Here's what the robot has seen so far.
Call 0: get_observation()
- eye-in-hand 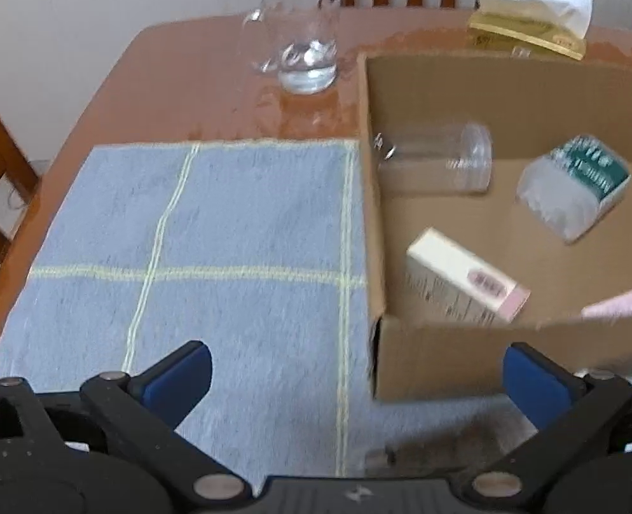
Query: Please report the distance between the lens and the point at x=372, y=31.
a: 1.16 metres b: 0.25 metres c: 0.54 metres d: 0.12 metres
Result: c
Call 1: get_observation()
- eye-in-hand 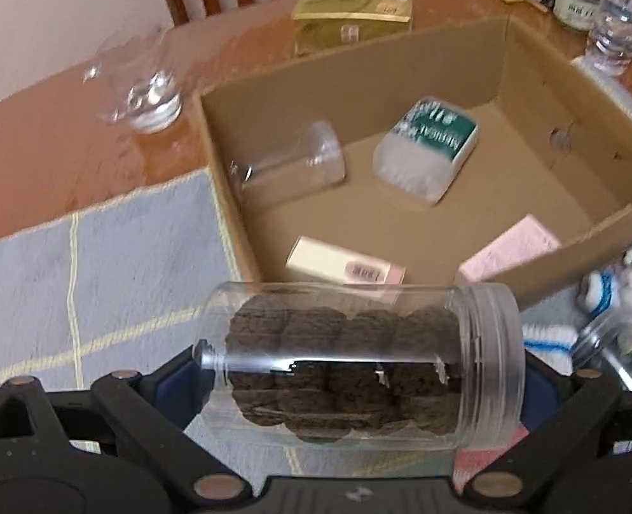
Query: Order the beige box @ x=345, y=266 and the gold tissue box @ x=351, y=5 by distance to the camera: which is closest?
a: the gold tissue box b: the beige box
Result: b
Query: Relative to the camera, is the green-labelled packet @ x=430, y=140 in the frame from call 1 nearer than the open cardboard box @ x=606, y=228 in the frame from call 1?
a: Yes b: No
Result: b
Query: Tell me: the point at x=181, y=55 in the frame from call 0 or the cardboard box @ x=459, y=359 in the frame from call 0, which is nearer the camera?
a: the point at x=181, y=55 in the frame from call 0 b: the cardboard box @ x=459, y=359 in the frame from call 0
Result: b
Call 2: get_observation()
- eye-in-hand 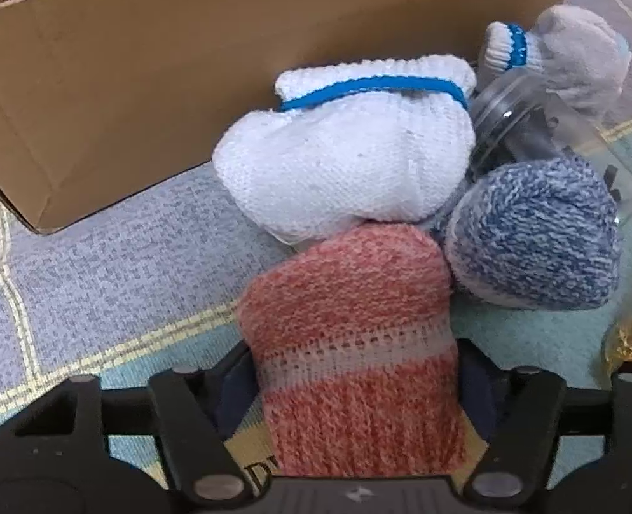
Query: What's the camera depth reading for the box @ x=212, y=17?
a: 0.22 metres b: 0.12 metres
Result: b
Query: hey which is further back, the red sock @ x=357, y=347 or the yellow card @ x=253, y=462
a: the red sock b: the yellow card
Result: b
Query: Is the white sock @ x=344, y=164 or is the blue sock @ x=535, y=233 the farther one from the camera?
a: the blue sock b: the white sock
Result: b
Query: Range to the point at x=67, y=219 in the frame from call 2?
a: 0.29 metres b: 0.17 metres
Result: b
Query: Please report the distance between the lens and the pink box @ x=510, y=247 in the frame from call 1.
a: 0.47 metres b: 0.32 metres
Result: b
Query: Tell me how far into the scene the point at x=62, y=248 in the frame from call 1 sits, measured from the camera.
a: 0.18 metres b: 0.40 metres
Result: b
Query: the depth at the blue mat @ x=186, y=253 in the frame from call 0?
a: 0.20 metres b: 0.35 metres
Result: b
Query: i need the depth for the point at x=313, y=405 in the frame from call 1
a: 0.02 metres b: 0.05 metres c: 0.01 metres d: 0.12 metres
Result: d
